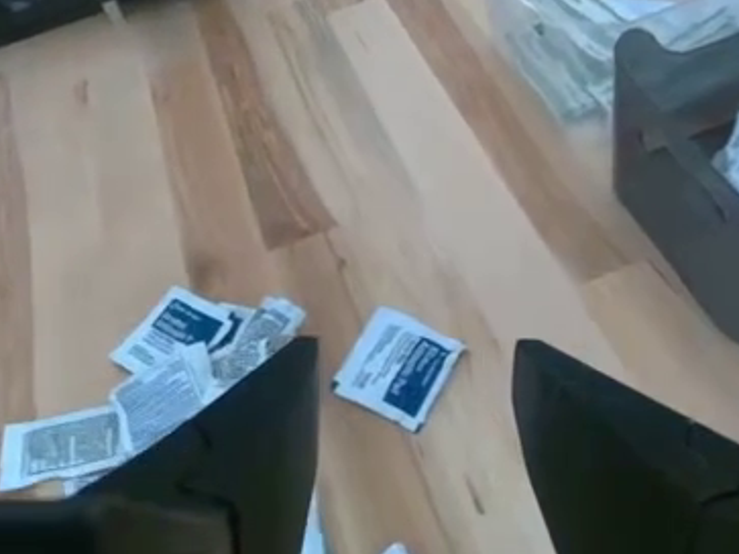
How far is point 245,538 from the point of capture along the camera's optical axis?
63 millimetres

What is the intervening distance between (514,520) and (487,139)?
0.205 metres

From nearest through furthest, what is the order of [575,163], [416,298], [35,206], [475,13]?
1. [416,298]
2. [575,163]
3. [35,206]
4. [475,13]

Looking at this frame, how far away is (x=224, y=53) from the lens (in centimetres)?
45.3

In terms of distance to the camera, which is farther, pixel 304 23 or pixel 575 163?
pixel 304 23

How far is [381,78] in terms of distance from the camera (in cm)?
41.4

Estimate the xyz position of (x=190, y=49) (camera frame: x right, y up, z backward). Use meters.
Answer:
(-0.128, 0.162, -0.462)

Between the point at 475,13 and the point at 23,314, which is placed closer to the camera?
the point at 23,314

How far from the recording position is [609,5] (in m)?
0.393

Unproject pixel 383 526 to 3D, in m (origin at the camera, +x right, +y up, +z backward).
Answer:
(0.005, -0.099, -0.267)

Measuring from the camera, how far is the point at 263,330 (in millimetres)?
323

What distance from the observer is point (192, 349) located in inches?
12.74

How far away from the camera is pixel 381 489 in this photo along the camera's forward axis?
27.5 centimetres

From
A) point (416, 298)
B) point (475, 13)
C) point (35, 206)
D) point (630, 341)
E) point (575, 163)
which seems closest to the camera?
point (630, 341)

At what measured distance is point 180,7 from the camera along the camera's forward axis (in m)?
0.494

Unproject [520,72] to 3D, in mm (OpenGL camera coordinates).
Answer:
(91, 124, -397)

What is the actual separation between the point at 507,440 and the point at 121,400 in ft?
0.580

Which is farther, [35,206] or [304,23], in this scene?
[304,23]

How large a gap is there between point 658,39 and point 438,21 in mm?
173

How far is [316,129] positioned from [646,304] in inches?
8.28

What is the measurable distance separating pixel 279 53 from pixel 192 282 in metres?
0.184

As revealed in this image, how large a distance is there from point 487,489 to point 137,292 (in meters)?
0.204

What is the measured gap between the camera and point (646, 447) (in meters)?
0.070
